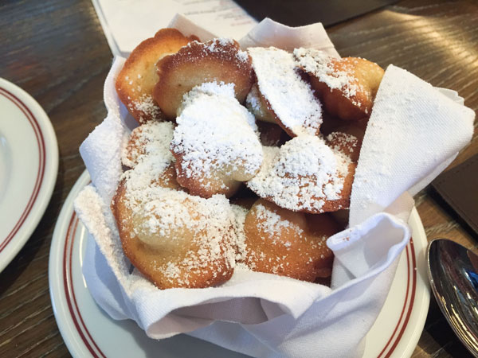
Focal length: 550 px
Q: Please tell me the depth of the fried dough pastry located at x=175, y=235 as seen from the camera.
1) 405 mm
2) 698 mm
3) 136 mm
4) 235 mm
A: 4
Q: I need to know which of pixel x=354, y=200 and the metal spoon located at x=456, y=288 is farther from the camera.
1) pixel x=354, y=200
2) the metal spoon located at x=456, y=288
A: 2
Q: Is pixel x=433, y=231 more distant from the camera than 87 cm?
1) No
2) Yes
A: 1
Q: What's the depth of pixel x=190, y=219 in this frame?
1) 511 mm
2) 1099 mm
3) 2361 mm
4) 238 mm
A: 4
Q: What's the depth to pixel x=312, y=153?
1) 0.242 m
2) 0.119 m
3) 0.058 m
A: 1
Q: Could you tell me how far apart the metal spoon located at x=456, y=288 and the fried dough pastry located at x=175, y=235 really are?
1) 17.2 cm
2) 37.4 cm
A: 1
